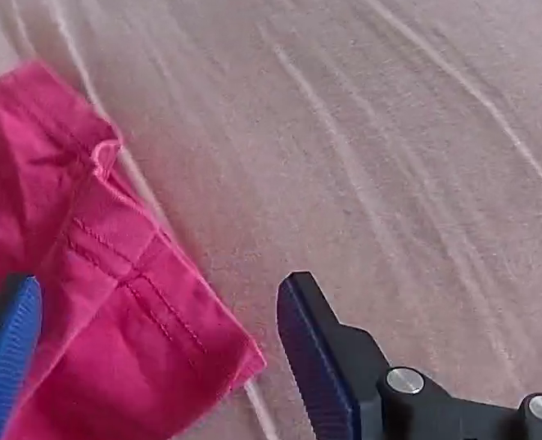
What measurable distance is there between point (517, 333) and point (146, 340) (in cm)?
10.9

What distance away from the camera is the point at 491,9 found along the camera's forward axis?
161 mm

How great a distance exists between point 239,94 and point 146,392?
10.2 centimetres

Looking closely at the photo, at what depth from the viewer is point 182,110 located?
17.5 cm

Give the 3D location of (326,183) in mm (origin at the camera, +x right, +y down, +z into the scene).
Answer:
(17, -11, 159)

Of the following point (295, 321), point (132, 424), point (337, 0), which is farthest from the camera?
point (337, 0)

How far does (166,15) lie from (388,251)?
122 mm

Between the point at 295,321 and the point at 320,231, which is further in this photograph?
the point at 320,231

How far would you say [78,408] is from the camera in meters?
0.139

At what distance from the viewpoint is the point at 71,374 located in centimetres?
13.9

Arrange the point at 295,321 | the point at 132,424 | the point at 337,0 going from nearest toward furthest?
the point at 295,321 → the point at 132,424 → the point at 337,0

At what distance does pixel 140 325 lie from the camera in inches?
5.65

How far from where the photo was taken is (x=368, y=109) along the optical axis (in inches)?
6.36

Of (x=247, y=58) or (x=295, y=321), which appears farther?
(x=247, y=58)

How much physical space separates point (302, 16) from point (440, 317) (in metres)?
0.113

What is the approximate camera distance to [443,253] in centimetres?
14.6

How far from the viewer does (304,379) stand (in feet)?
0.330

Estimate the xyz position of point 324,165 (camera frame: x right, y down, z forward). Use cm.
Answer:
(1.7, -1.7, 16.0)

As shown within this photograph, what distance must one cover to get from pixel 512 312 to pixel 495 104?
0.215ft

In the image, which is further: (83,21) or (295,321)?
(83,21)

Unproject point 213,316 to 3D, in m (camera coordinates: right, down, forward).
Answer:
(-0.016, 0.028, 0.142)

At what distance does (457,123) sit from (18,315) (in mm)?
136

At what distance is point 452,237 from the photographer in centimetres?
14.7
